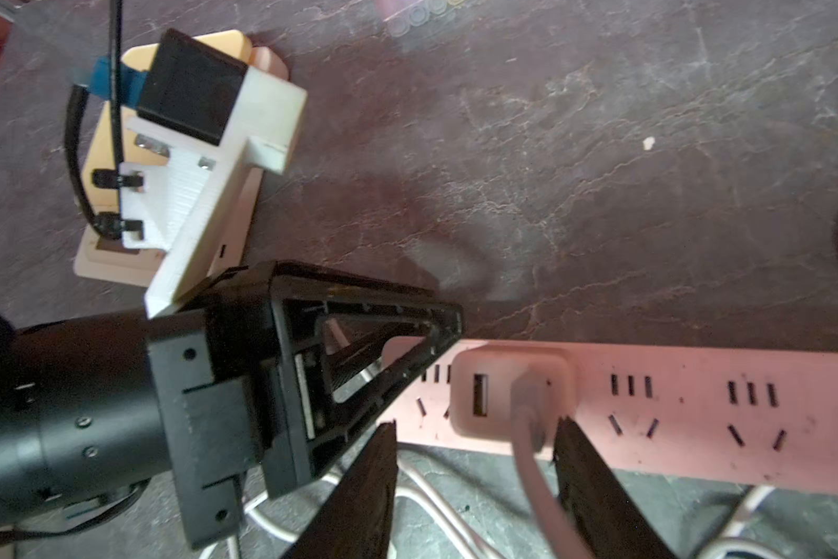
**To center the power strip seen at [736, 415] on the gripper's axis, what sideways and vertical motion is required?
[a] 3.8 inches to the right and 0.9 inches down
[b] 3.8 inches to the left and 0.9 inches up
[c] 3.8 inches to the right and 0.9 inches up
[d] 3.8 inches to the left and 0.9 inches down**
a

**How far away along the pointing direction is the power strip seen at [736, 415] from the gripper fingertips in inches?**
1.1 inches

